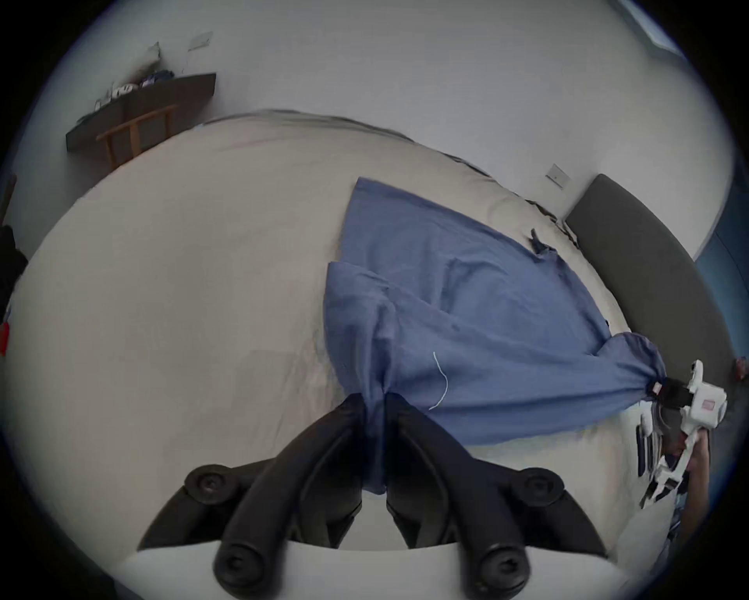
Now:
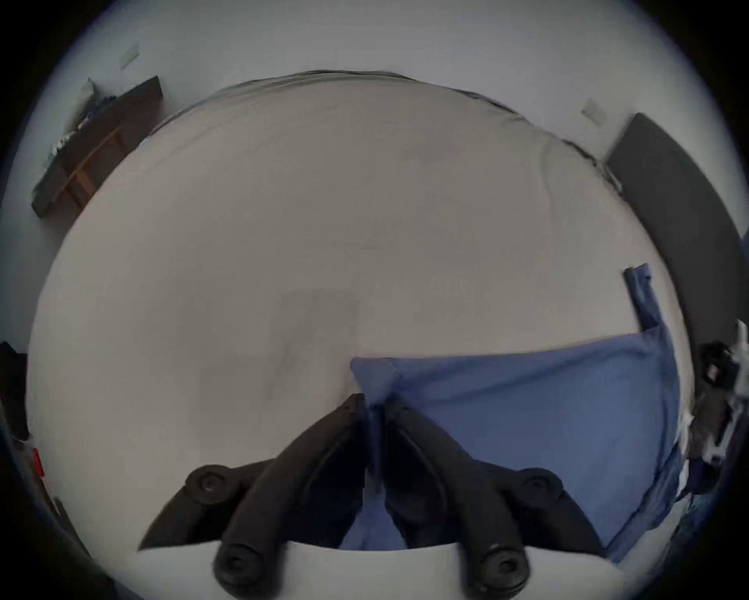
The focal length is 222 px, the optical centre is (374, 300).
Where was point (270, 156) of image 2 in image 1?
[345, 200]
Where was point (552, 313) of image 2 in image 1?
[486, 279]
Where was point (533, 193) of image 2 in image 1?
[475, 233]
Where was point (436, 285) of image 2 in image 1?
[422, 254]
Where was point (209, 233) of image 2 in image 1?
[321, 219]
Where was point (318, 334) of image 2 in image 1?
[376, 258]
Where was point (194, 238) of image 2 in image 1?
[313, 219]
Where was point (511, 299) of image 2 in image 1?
[458, 267]
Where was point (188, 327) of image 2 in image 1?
[313, 246]
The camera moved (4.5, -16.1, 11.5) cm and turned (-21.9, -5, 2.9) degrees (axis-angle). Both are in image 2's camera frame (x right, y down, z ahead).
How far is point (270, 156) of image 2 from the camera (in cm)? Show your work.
In image 1: (345, 200)
Lens distortion: too large to triangulate
Depth ≈ 13.3 cm
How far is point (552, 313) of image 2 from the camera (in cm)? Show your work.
In image 1: (486, 279)
Lens distortion: too large to triangulate
Depth ≈ 14.2 cm
